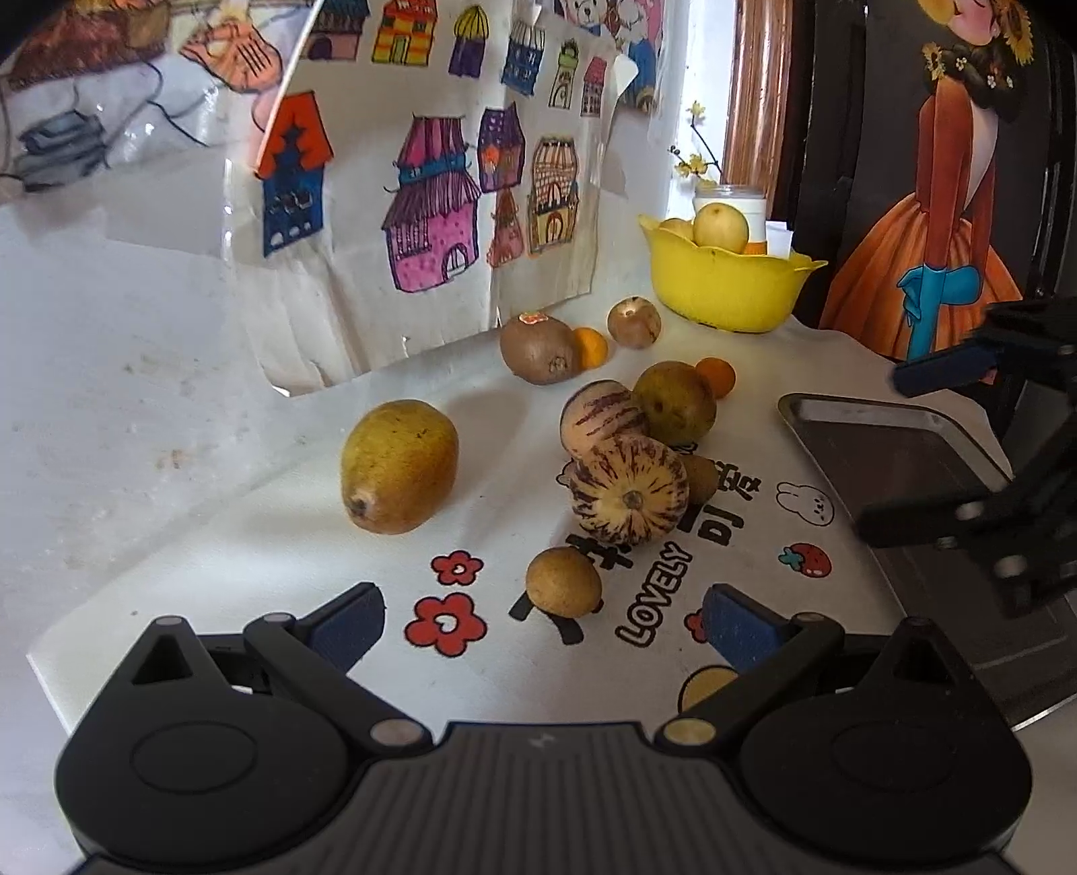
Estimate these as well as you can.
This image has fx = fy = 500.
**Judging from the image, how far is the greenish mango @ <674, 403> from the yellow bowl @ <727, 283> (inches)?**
distance from the greenish mango @ <674, 403> to the yellow bowl is roughly 10.1 inches

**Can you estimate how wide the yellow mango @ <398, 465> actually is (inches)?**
The real width of the yellow mango @ <398, 465> is roughly 2.0 inches.

